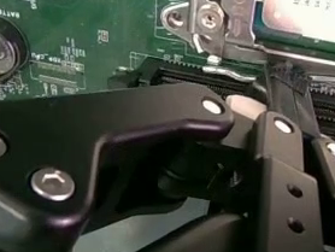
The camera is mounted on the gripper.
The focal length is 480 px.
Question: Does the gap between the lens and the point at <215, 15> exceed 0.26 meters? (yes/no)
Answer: no

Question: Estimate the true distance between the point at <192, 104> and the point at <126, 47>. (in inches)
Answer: 2.6 inches

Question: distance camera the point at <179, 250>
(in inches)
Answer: 3.1 inches

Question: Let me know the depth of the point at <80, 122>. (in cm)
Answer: 9.1 centimeters

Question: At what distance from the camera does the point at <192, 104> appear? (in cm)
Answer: 11.0 centimeters

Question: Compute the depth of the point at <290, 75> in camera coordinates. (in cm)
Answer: 14.2 centimeters

